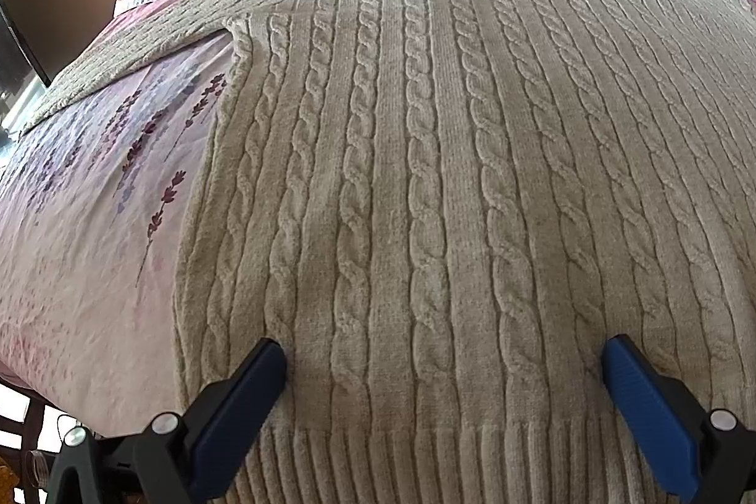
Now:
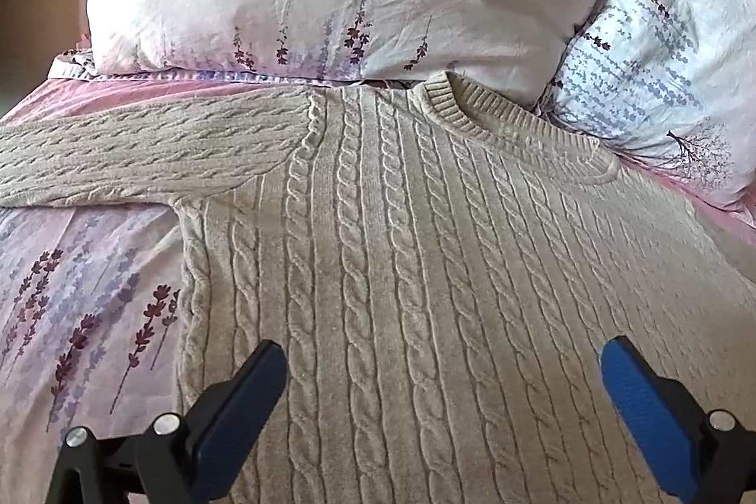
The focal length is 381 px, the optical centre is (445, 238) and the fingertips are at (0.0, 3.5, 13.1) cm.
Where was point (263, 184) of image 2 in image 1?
out of view
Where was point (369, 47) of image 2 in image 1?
out of view
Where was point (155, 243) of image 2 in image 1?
[215, 54]
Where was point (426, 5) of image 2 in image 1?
out of view
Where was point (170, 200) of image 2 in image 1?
[223, 21]
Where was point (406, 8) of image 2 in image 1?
out of view
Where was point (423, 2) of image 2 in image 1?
out of view
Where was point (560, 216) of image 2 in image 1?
out of view
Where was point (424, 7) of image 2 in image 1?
out of view
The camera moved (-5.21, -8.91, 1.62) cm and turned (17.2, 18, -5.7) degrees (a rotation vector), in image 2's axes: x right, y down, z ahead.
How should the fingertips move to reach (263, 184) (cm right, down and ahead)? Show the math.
Match in image 1: out of view, so can't triangulate
Depth ≈ 20.8 cm
Right of the camera ≈ -10.9 cm
Down from the camera ≈ -3.2 cm
From the fingertips = (right, down, depth) - fingertips = (-10.9, -3.2, 20.8) - (0.0, 3.5, 13.1) = (-10.9, -6.7, 7.7) cm
Would the fingertips close on that exact spot? no
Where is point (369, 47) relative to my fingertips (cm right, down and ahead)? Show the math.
Match in image 1: out of view, so can't triangulate
Depth ≈ 29.4 cm
Right of the camera ≈ -6.5 cm
Down from the camera ≈ -16.5 cm
From the fingertips = (right, down, depth) - fingertips = (-6.5, -16.5, 29.4) - (0.0, 3.5, 13.1) = (-6.5, -20.0, 16.3) cm
Would the fingertips close on that exact spot? no
